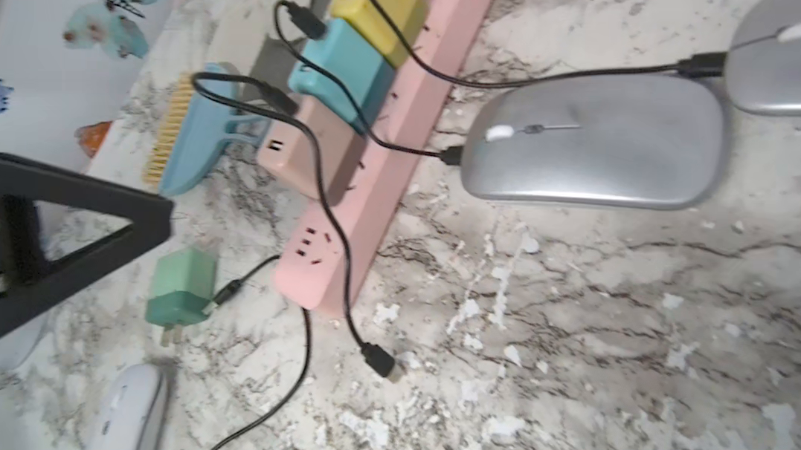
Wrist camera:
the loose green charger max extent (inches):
2.6
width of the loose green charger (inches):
1.8
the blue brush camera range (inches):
17.4
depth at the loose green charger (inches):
13.3
